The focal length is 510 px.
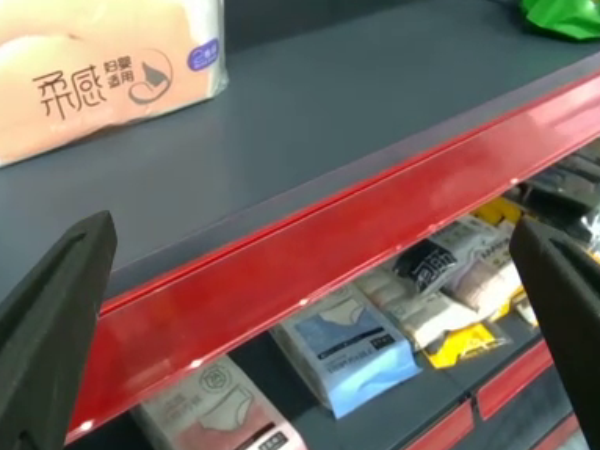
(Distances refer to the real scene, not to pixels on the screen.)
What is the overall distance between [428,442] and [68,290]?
1.975 ft

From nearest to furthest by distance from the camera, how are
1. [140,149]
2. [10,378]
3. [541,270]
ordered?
[10,378] → [541,270] → [140,149]

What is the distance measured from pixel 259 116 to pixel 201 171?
0.055 meters

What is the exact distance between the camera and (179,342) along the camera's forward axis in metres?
0.199

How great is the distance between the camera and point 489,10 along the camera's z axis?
0.398 m

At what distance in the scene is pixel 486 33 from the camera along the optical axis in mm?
361

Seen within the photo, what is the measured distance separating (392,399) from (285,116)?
461 millimetres

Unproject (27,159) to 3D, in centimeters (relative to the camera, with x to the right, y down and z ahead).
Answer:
(-13.2, -3.2, 24.5)

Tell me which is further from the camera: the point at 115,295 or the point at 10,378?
the point at 115,295

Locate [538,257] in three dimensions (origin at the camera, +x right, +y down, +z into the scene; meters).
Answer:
(0.053, 0.007, 0.117)

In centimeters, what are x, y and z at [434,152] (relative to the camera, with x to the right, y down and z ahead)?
(6.7, -3.5, 26.1)

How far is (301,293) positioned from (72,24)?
15.4cm

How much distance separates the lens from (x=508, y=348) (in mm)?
686

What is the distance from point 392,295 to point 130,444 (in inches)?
14.84

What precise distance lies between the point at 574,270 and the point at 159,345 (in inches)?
5.72

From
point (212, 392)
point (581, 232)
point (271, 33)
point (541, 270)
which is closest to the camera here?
point (541, 270)

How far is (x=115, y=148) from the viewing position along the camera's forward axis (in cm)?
25.0

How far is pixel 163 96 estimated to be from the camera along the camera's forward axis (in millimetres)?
266

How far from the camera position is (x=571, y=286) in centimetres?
10.2

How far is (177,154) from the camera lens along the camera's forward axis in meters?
0.245

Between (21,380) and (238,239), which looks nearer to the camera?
(21,380)

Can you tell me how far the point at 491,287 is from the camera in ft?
2.263

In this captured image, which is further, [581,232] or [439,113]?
[581,232]
